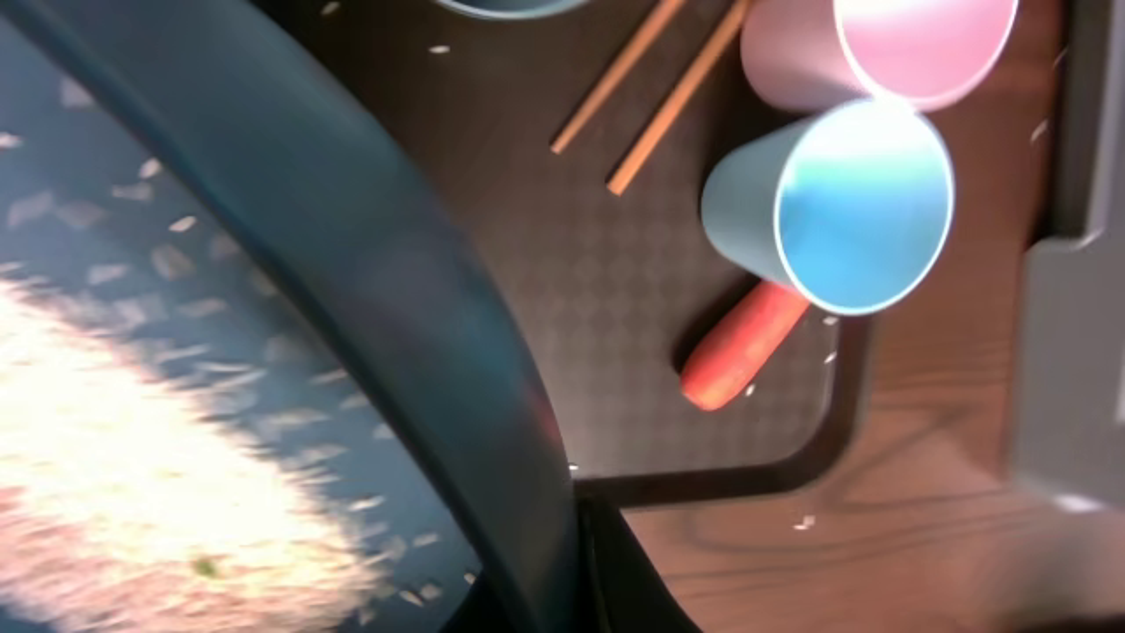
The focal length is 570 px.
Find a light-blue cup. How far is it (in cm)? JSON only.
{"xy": [830, 194], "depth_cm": 25.9}
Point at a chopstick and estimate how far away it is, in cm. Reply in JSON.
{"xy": [728, 27], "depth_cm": 26.2}
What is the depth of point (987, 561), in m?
0.383
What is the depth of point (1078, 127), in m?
0.307
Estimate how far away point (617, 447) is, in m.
0.295
